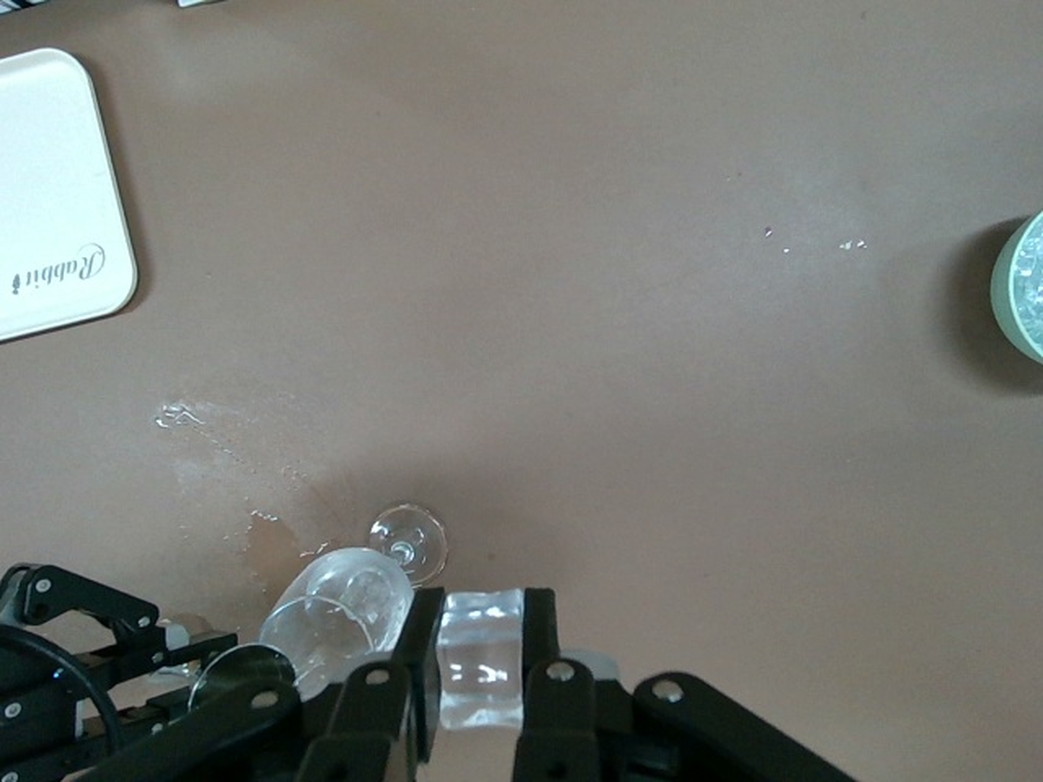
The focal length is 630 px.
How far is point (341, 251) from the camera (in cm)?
50.7
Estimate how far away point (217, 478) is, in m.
0.522
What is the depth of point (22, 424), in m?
0.532
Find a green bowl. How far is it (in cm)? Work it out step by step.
Location: (1019, 267)
Endpoints: (1016, 230), (1016, 347)
Size in the image = 347 - 230 = 117 px
Actual size ~ 8.0 cm
Distance from the camera = focal length * actual size / size in the image = 630 * 8.0 / 117 = 43.1 cm
